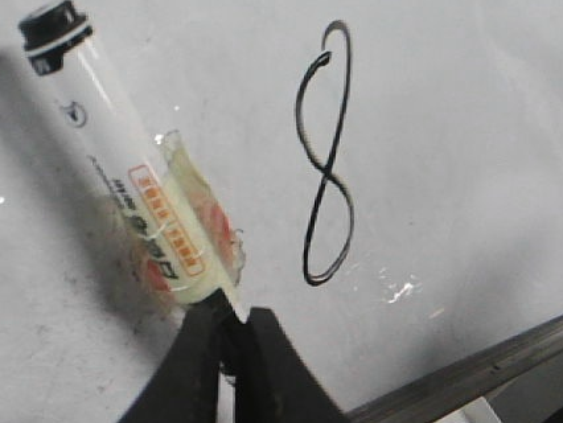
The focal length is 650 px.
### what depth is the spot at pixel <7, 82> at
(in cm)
13.9 centimetres.

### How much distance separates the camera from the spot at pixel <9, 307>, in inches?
5.8 inches.

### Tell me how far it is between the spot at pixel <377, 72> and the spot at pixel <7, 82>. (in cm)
13.8 centimetres.

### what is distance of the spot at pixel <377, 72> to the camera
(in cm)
23.7 centimetres.

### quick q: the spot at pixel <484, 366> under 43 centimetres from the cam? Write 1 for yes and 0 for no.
1

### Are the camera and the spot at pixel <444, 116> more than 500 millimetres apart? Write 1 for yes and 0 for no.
0

